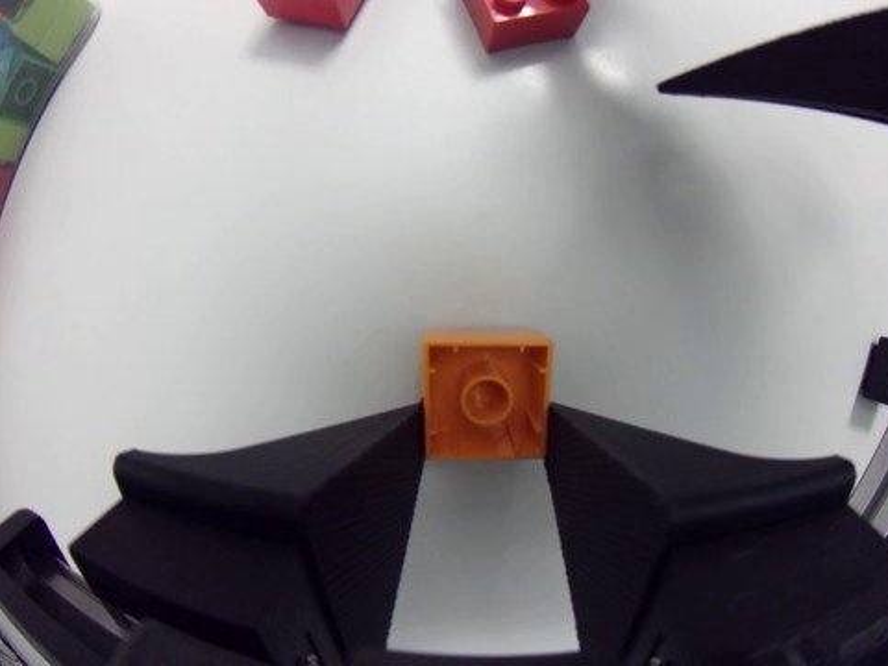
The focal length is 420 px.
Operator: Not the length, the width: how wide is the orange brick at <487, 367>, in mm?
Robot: 32
